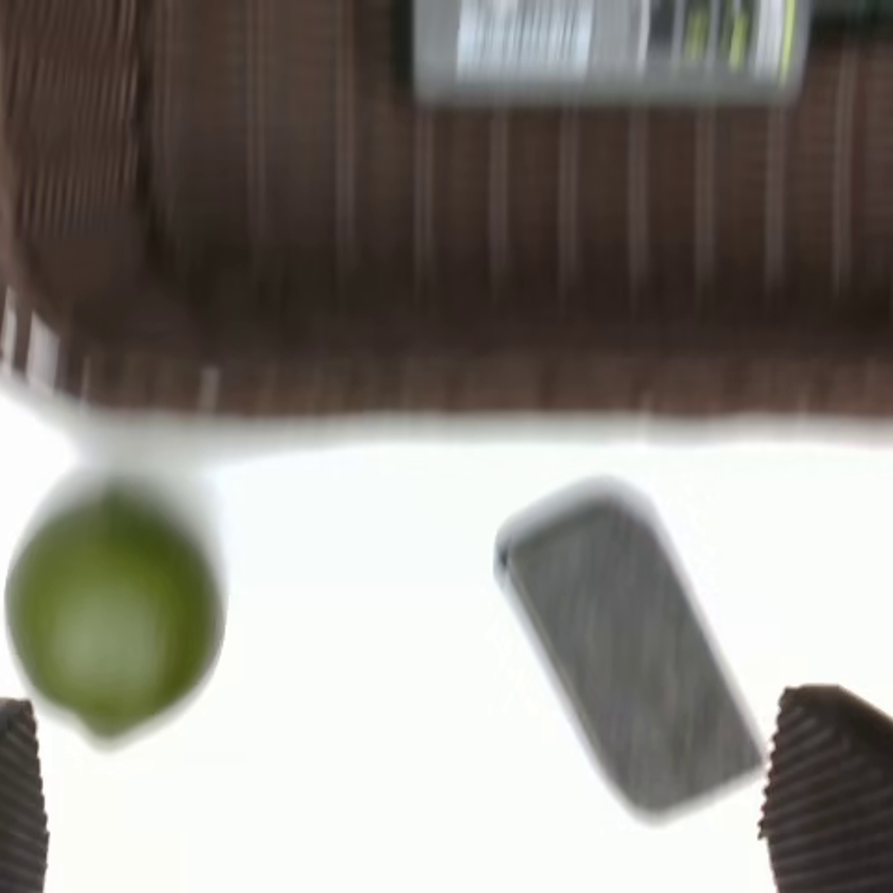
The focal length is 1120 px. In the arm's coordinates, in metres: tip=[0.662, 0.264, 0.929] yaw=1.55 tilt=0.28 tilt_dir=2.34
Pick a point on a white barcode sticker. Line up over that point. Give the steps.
White barcode sticker: at (531, 38)
Spot straight below the gripper: (235, 406)
Offset right in the image ≈ 0.078 m
Offset up in the image ≈ 0.100 m
Image right, in the arm's axes = (cos(yaw), sin(yaw)) = (cos(1.55), sin(1.55)) = (0.021, 1.000)
Image up, in the arm's axes = (-sin(yaw), cos(yaw)) = (-1.000, 0.021)
Move = offset right * image right + offset up * image up = 0.078 * (0.021, 1.000) + 0.100 * (-1.000, 0.021) = (-0.098, 0.080) m
Goal = tip + move = (0.662, 0.264) + (-0.098, 0.080) = (0.564, 0.344) m
Length of the move = sqrt((-0.098)^2 + 0.080^2) = 0.127 m
Lined up before the move (within 0.02 m)? 0.127 >= 0.02, so no
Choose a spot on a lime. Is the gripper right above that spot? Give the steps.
Lime: at (112, 599)
Spot straight below the gripper: (235, 406)
Offset right in the image ≈ -0.036 m
Offset up in the image ≈ -0.042 m
Image right, in the arm's axes = (cos(yaw), sin(yaw)) = (cos(1.55), sin(1.55)) = (0.021, 1.000)
Image up, in the arm's axes = (-sin(yaw), cos(yaw)) = (-1.000, 0.021)
Move = offset right * image right + offset up * image up = -0.036 * (0.021, 1.000) + (-0.042) * (-1.000, 0.021) = (0.041, -0.037) m
Goal = tip + move = (0.662, 0.264) + (0.041, -0.037) = (0.703, 0.227) m
Length of the move = sqrt(0.041^2 + (-0.037)^2) = 0.055 m
Lined up (within 0.02 m)? 0.055 >= 0.02, so no
